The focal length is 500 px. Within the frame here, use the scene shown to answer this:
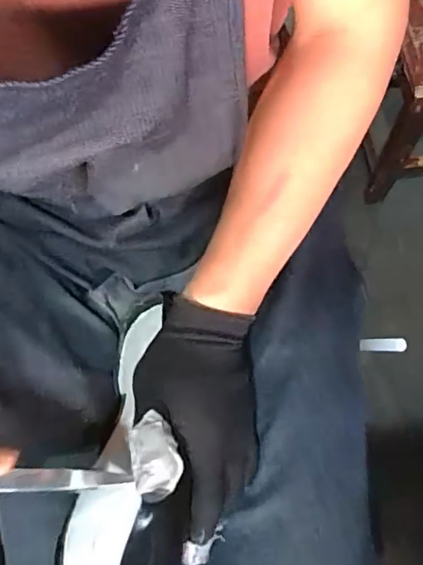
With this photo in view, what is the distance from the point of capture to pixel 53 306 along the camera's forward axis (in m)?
0.42

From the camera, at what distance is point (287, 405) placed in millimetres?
384

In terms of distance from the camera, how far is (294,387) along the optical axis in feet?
1.27

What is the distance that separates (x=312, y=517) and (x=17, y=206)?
1.108 feet

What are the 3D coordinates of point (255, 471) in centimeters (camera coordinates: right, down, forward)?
(3.4, 14.0, 37.6)

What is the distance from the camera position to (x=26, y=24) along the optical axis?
0.751 ft

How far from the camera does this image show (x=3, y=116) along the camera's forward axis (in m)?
0.20

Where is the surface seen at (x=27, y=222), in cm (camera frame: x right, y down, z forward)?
(-15.4, -5.1, 43.2)

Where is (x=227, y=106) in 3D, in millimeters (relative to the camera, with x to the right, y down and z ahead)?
(10, -108, 306)

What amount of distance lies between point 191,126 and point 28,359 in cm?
22.3

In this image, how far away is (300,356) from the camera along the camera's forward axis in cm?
39.5

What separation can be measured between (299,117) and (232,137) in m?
0.04

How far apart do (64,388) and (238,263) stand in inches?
6.73

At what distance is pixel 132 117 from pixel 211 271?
12.4 centimetres

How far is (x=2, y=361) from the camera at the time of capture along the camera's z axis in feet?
1.37

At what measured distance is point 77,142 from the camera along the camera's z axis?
0.870ft

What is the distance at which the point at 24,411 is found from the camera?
389 millimetres

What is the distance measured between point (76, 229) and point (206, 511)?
0.786 feet
